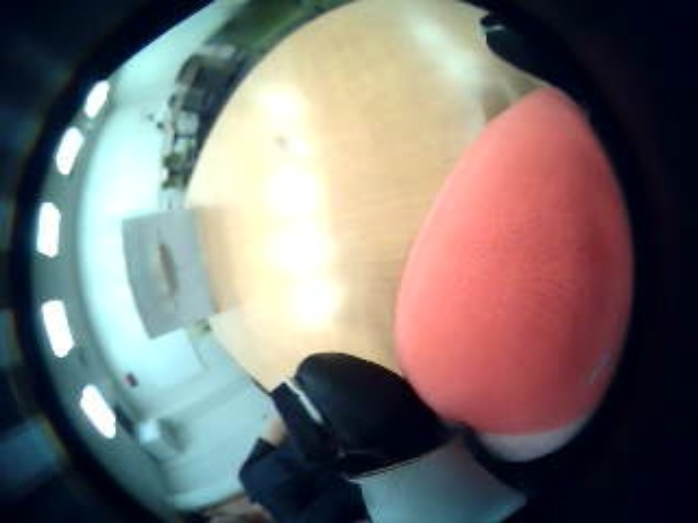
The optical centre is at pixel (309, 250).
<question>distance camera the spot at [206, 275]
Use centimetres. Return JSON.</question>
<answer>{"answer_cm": 30}</answer>
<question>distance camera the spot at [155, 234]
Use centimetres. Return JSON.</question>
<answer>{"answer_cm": 23}</answer>
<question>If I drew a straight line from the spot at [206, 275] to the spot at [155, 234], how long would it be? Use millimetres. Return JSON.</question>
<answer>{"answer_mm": 124}</answer>
